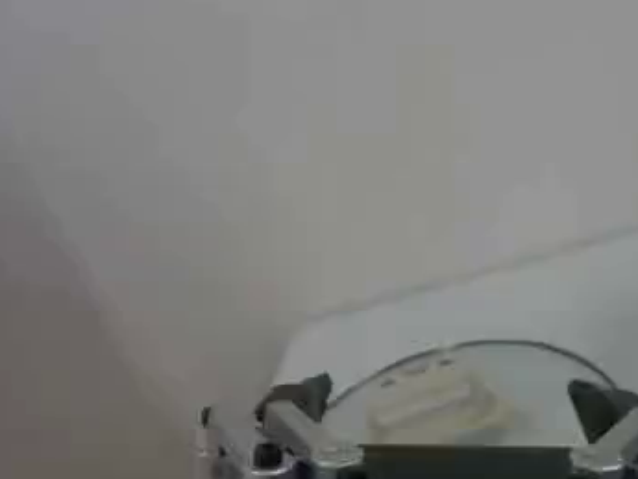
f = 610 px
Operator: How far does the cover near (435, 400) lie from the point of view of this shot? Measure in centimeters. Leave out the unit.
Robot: 46.3
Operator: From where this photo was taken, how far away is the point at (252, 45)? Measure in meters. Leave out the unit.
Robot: 0.646
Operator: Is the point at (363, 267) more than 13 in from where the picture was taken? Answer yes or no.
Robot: yes
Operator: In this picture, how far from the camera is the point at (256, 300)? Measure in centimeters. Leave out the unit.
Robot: 76.4
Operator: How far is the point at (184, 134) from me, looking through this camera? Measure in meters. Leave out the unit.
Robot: 0.696
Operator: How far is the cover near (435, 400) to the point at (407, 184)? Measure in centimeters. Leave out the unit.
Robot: 28.4
